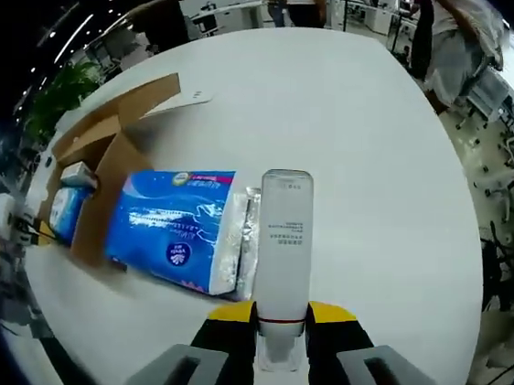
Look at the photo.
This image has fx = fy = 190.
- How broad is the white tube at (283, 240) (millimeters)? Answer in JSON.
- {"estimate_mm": 27}
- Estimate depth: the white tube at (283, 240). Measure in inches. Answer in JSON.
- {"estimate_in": 3.8}
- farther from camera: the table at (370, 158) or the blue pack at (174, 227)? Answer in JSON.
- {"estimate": "table"}
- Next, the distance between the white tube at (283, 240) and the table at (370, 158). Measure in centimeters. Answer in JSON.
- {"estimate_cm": 18.7}
